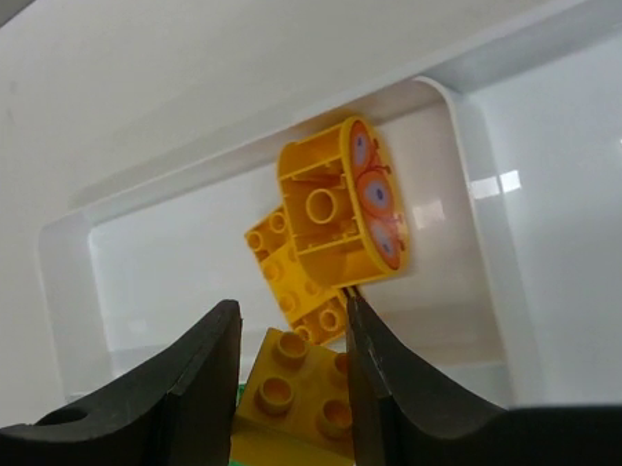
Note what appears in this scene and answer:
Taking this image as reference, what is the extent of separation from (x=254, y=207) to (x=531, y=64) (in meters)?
0.14

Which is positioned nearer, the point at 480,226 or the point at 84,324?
the point at 480,226

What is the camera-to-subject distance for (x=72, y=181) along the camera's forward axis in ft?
1.18

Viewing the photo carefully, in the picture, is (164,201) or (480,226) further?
(164,201)

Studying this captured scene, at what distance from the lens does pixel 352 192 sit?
7.58 inches

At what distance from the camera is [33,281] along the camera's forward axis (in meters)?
0.39

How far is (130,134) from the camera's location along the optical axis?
1.070ft

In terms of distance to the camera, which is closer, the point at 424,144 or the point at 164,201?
the point at 424,144

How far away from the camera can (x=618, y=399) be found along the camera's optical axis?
191mm

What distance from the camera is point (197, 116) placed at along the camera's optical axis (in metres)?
0.29

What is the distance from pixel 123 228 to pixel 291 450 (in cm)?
23.5

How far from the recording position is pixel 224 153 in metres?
0.24

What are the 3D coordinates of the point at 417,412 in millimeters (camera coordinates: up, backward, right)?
(-24, -72, 14)

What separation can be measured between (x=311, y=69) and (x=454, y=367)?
147mm

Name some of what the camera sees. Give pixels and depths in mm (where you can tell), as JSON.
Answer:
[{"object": "yellow square brick", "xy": [297, 415], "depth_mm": 131}, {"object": "small yellow brick", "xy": [290, 270]}]

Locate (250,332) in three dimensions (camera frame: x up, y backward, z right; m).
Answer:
(-0.051, -0.279, -0.031)

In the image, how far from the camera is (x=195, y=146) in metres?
0.30

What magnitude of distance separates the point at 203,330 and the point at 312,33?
7.04 inches
